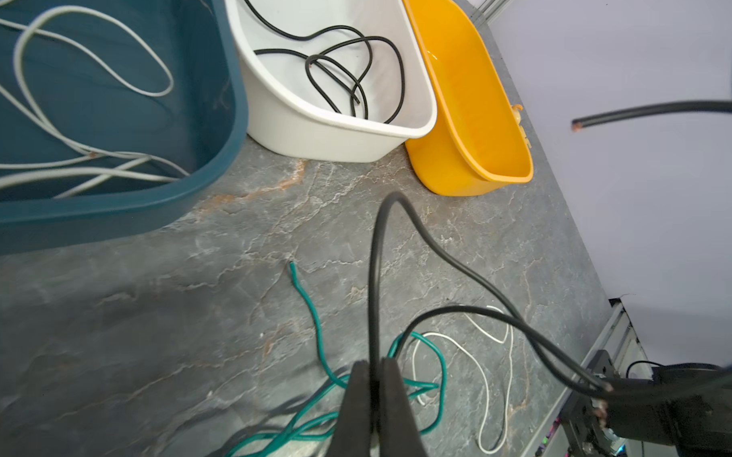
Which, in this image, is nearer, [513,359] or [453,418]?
[453,418]

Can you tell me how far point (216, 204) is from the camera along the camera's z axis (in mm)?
168

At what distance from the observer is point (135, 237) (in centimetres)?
14.1

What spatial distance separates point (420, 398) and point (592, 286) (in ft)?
1.571

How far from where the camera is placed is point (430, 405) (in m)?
0.214

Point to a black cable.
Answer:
[374, 285]

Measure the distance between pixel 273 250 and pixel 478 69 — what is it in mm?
361

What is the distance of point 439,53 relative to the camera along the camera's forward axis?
0.395 meters

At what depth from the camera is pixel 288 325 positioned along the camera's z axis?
0.561 ft

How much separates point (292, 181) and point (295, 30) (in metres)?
0.149

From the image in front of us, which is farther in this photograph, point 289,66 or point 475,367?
point 475,367

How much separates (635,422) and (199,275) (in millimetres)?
468

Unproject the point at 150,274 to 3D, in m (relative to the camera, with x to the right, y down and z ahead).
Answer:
(-0.110, 0.022, 0.140)

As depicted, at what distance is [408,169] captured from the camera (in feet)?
0.954

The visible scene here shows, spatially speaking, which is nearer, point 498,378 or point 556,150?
point 498,378

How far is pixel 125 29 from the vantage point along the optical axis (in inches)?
6.41

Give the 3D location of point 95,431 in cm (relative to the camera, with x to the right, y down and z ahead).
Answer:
(-11.2, 7.8, 11.5)

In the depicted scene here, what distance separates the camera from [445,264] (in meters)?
0.277
